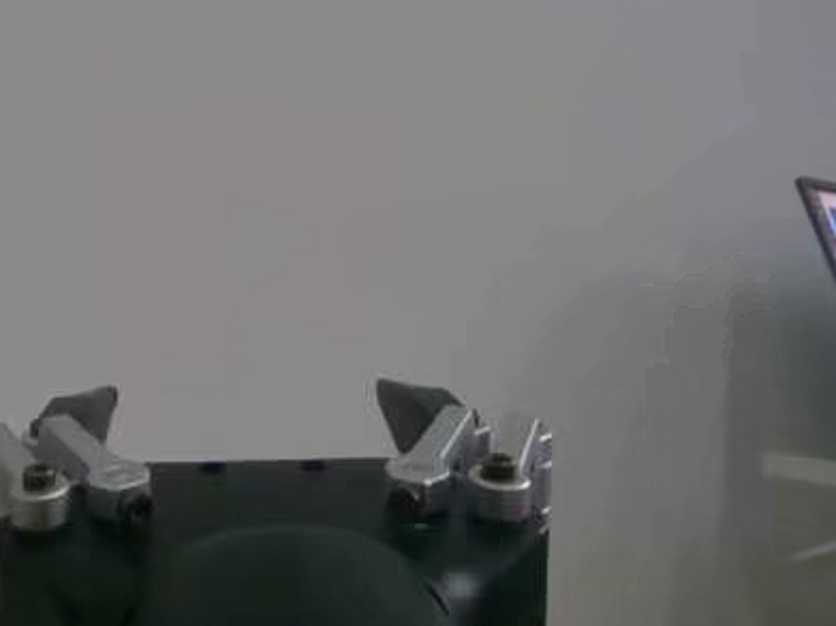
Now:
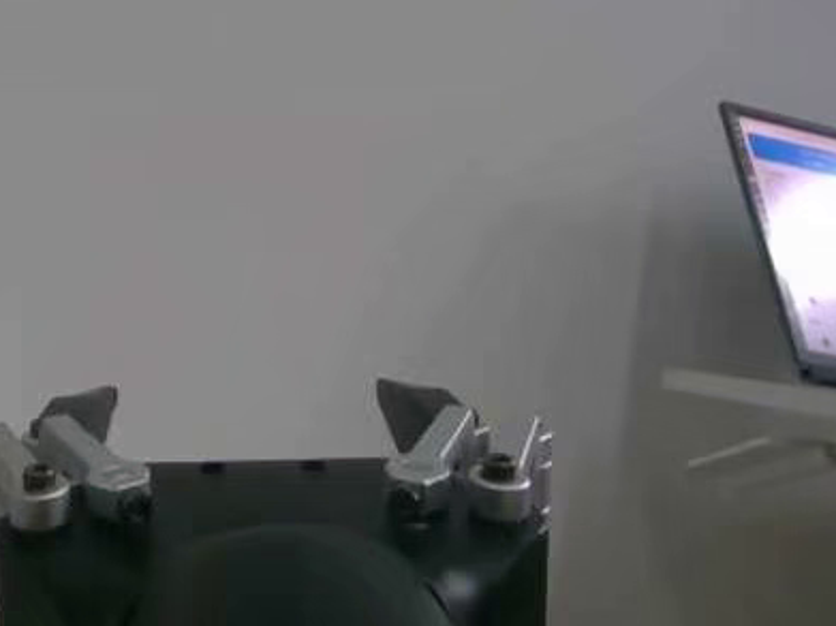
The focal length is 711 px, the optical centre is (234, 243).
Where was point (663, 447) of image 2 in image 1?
[767, 537]
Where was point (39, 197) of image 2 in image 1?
[129, 293]
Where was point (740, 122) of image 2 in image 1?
[821, 197]
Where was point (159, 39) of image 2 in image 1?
[238, 142]
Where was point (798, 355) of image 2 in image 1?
out of view
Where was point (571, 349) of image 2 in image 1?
[658, 432]
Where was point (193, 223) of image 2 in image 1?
[273, 314]
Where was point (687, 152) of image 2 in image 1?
[765, 229]
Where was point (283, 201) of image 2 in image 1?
[359, 291]
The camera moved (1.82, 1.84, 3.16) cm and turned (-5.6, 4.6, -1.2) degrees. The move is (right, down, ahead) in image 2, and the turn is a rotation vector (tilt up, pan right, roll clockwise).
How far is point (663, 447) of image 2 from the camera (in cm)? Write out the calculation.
Same point in image 1: (767, 537)
Lens distortion: small
Without the rotation = (767, 537) rotated by (5.6, -4.6, 1.2) degrees = (662, 455)
Disparity in y = 455 - 447 = 8 px, too small to triangulate
Depth: about 73.0 cm
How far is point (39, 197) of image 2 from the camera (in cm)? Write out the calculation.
Same point in image 1: (129, 293)
Lens distortion: small
Without the rotation = (129, 293) rotated by (5.6, -4.6, 1.2) degrees = (70, 221)
Disparity in x = 70 - 39 = 31 px
Pixels from centre = 70 - 234 = -164 px
Depth = (focal length * move right - pixels from centre * move ahead) / disparity = (711 * 1.82 - (-164) * 3.16) / 31 = (1294.02 - (-518.24)) / 31 = 1812.26 / 31 = 58.5 cm
